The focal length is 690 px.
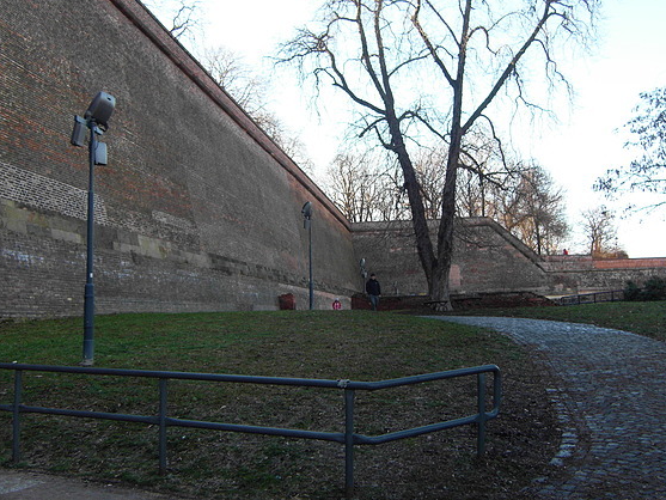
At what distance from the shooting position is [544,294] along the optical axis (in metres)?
42.7

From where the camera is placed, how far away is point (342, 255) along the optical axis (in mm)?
43418

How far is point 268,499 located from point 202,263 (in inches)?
689

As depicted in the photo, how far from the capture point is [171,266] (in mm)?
19879

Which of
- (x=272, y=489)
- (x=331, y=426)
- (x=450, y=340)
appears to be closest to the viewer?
(x=272, y=489)

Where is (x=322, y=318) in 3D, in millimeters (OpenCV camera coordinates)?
(-246, 1569, 15789)

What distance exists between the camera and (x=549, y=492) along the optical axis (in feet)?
16.9

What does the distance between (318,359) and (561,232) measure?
5662 cm

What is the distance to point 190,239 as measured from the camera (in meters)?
21.6

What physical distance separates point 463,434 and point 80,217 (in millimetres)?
12311

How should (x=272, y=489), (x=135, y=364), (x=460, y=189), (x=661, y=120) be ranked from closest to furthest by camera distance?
(x=272, y=489) < (x=135, y=364) < (x=661, y=120) < (x=460, y=189)

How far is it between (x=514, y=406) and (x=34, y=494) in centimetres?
507

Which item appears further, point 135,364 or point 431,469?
point 135,364

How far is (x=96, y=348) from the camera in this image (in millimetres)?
10630

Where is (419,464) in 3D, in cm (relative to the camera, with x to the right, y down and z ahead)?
(69, 171, 554)

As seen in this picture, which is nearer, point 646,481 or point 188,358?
point 646,481

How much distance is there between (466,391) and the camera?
8.29 m

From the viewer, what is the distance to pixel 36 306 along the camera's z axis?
45.8ft

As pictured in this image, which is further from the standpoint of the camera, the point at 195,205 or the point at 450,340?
the point at 195,205

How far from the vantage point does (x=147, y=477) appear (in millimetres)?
5443

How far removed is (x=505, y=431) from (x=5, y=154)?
11.6 meters

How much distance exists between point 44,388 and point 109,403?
1.14m

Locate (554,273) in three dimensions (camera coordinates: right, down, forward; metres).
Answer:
(14.39, 1.51, 44.73)
